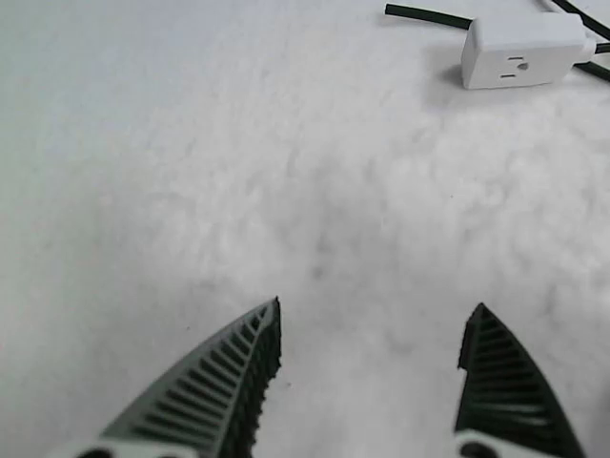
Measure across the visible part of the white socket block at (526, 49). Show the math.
Real size: about 5.4 cm
Endpoints: (462, 55), (595, 44)
Size in the image = sqrt((595 - 462)^2 + (55 - 44)^2) = 133 px
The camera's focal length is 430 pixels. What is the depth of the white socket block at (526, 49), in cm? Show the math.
Distance from the camera = focal length * real size / size in the image = 430 * 5.4 / 133 = 17.5 cm
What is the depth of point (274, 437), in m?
0.149
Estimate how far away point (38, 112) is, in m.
0.204
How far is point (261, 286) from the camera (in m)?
0.167
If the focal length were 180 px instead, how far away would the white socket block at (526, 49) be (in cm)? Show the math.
Distance from the camera = focal length * real size / size in the image = 180 * 5.4 / 133 = 7.3 cm
